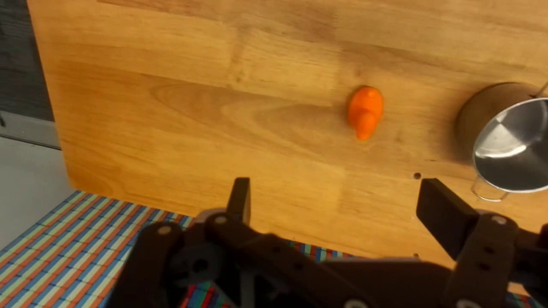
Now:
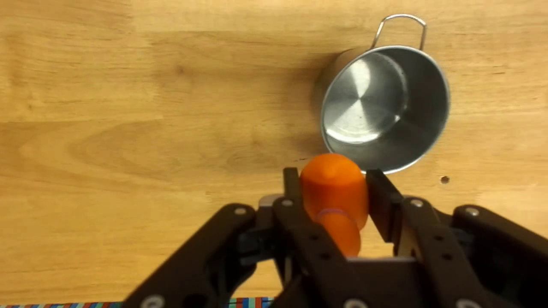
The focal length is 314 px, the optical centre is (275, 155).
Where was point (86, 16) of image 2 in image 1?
[301, 22]
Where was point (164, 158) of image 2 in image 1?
[321, 136]
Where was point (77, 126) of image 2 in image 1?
[267, 100]
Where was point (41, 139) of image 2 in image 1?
[238, 104]
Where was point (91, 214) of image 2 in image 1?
[254, 164]
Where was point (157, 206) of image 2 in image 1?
[303, 170]
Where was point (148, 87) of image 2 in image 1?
[329, 81]
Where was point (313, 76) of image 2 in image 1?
[465, 98]
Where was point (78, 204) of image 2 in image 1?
[247, 155]
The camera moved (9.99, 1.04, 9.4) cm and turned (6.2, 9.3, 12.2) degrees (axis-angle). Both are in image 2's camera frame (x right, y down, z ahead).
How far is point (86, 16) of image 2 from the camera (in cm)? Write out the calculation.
In image 1: (301, 22)
Lens distortion: small
Without the rotation = (301, 22) rotated by (-6.2, -9.3, -12.2) degrees = (226, 63)
Shift in x = 226 - 86 = 140 px
Pixels from centre = 226 - 275 = -49 px
Depth = (focal length * move right - pixels from centre * move ahead) / shift = (314 * 9.99 - (-49) * 9.4) / 140 = (3136.86 - (-460.6)) / 140 = 3597.46 / 140 = 25.7 cm
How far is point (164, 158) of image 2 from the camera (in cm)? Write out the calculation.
In image 1: (321, 136)
Lens distortion: small
Without the rotation = (321, 136) rotated by (-6.2, -9.3, -12.2) degrees = (269, 166)
Shift in x = 269 - 164 = 105 px
Pixels from centre = 269 - 275 = -6 px
Depth = (focal length * move right - pixels from centre * move ahead) / shift = (314 * 9.99 - (-6) * 9.4) / 105 = (3136.86 - (-56.4)) / 105 = 3193.26 / 105 = 30.4 cm
